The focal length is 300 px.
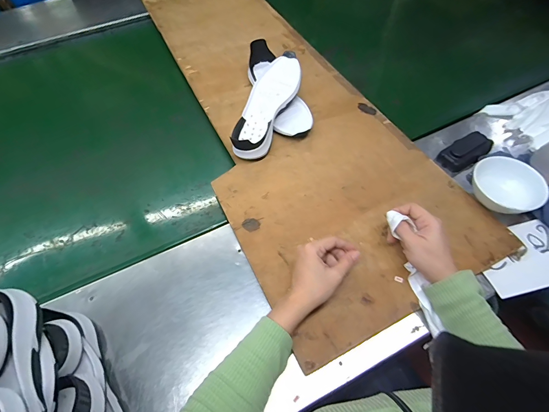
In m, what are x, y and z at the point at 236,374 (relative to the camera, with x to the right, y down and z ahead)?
(-0.044, 0.196, 0.347)

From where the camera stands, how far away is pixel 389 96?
160.3 centimetres

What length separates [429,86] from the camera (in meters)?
1.476

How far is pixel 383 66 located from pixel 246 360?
161.6 cm

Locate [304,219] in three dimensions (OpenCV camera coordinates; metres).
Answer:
(0.051, 0.024, 0.516)

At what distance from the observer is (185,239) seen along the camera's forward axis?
0.532 metres

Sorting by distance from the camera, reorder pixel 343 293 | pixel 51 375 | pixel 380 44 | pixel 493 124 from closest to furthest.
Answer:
pixel 51 375 < pixel 343 293 < pixel 493 124 < pixel 380 44

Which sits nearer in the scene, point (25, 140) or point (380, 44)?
point (25, 140)

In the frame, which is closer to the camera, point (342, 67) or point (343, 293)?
point (343, 293)

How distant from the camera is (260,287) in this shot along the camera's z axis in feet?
1.522

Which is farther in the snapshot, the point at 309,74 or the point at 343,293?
the point at 309,74

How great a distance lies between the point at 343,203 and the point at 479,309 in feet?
0.798

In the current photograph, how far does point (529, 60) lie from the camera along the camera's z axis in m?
1.117

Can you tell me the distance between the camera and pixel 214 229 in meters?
0.529

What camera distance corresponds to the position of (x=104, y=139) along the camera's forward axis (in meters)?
0.734

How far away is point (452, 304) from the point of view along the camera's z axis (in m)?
0.396

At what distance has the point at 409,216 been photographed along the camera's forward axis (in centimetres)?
44.6

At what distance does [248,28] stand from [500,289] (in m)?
0.852

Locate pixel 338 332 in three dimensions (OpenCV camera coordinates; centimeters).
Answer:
(8.8, 17.3, 41.1)

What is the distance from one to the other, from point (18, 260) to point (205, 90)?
1.654ft

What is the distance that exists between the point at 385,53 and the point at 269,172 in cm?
130.2

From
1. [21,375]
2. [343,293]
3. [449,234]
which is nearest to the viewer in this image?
[21,375]

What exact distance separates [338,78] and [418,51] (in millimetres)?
970
